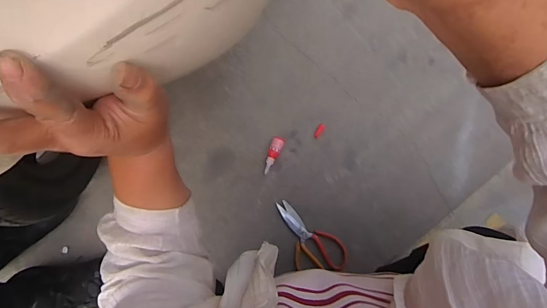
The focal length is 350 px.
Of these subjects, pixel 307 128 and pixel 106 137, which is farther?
pixel 307 128

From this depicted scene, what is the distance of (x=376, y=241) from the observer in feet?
2.641

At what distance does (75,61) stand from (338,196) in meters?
0.701

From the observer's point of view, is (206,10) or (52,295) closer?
(206,10)

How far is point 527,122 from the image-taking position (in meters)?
0.195

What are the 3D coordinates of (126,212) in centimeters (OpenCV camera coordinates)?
(-14.2, 5.7, 33.7)

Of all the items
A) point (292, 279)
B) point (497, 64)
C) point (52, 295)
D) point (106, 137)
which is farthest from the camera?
point (52, 295)

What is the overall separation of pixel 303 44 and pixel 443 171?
46.1 cm

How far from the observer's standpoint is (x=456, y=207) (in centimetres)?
83.1

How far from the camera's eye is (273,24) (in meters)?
0.834

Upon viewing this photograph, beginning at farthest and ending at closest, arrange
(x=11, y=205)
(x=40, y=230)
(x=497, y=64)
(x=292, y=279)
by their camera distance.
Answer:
(x=40, y=230) → (x=11, y=205) → (x=292, y=279) → (x=497, y=64)

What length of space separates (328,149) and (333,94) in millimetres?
138

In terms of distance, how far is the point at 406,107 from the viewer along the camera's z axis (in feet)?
2.790

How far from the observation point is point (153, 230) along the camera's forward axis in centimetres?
34.9

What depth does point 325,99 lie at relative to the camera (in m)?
0.851

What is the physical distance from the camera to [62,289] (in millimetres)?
685

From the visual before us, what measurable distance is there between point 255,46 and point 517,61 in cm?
72.8

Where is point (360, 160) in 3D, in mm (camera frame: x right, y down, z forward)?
(206, 16, 824)

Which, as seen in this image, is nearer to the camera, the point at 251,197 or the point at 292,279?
the point at 292,279

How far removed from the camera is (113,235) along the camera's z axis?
13.56 inches

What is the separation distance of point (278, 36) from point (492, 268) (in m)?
0.716

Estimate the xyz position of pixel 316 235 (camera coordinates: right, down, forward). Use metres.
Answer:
(0.101, 0.189, 0.808)

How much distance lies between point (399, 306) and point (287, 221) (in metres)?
0.539
